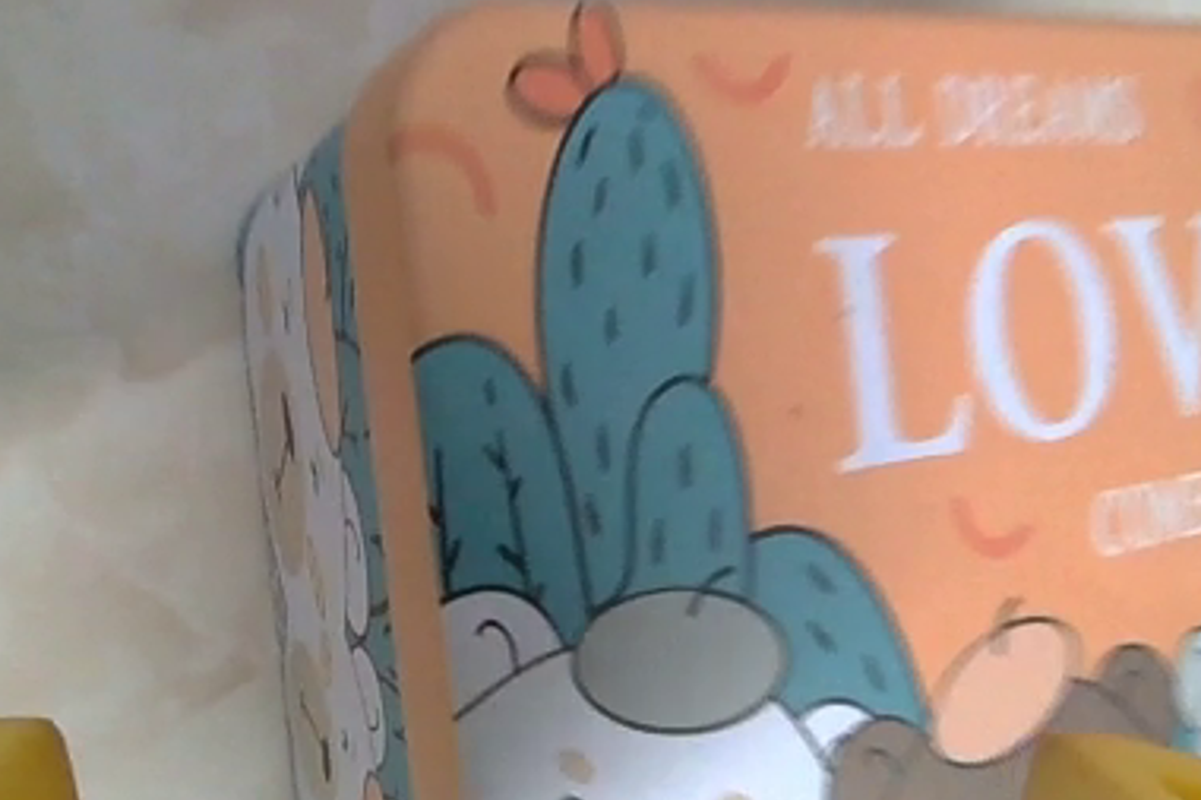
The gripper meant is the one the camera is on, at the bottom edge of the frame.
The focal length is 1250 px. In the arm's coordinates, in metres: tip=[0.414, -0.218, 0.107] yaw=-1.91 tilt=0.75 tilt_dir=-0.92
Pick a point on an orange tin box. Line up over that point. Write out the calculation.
Orange tin box: pixel (794, 409)
Spot straight below the gripper: (462, 757)
Gap right in the image ≈ 0.035 m
Gap up in the image ≈ 0.033 m
Image right, in the arm's axes = (cos(yaw), sin(yaw)) = (cos(-1.91), sin(-1.91)) = (-0.333, -0.943)
Image up, in the arm's axes = (-sin(yaw), cos(yaw)) = (0.943, -0.333)
Move = gap right × image right + gap up × image up = 0.035 × (-0.333, -0.943) + 0.033 × (0.943, -0.333) = (0.019, -0.044) m
Target = tip + move = (0.414, -0.218) + (0.019, -0.044) = (0.433, -0.262) m
Distance to move = √(0.019² + (-0.044)²) = 0.048 m
Lined up before the move (within 0.02 m)? 0.048 ≥ 0.02, so no
